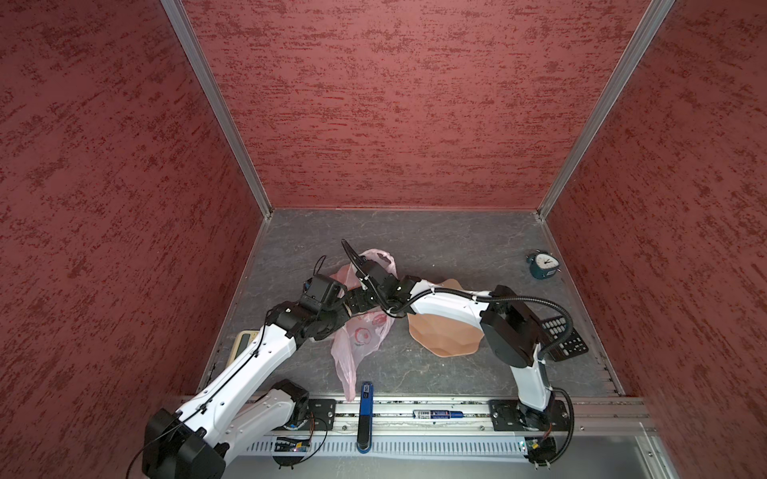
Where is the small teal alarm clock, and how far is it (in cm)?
(543, 265), 101.8 cm
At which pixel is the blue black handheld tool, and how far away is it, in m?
(364, 444), 0.671 m
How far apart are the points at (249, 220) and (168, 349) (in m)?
0.543
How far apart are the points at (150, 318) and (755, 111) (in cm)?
131.9
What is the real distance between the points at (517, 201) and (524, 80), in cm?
51.9
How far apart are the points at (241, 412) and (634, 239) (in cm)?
104.8
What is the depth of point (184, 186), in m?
0.779
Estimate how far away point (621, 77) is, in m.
0.840
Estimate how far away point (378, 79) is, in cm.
84.8
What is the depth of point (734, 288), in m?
0.573
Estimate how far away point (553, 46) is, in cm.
79.3
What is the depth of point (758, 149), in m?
0.538
